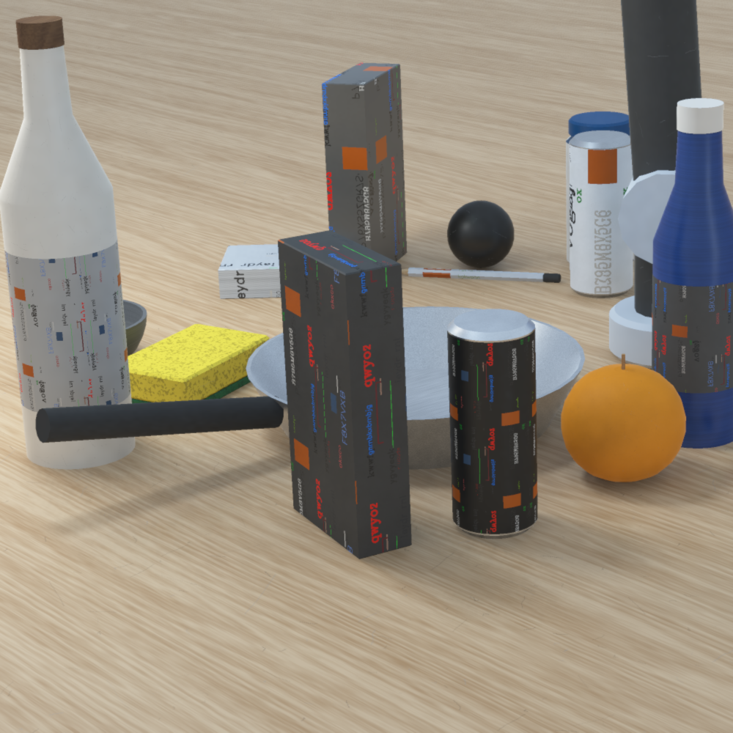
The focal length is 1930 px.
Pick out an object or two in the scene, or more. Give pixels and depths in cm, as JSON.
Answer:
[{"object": "can", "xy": [599, 213], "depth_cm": 160.3}, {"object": "bottle", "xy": [61, 259], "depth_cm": 127.3}]

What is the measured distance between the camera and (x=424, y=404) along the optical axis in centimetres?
139.9

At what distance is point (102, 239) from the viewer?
1.285 m

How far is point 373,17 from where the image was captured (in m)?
3.032

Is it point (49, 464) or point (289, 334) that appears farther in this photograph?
point (49, 464)

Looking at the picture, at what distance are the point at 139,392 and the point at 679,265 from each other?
1.350ft

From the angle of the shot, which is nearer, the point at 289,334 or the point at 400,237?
the point at 289,334

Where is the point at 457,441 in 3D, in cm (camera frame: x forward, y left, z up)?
(117.6, -5.5, -4.6)

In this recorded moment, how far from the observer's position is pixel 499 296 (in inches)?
64.90

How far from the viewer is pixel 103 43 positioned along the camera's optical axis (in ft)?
9.541

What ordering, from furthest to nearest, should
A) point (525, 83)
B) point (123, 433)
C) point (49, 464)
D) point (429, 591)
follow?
1. point (525, 83)
2. point (49, 464)
3. point (123, 433)
4. point (429, 591)

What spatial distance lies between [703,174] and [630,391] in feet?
0.506

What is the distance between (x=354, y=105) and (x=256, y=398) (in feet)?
1.410

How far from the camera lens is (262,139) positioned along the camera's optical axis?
88.67 inches

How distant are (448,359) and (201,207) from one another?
2.789ft

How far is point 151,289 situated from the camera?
67.36 inches

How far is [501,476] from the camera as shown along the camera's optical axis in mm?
1169

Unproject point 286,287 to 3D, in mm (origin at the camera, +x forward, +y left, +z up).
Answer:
(1183, 49, 48)
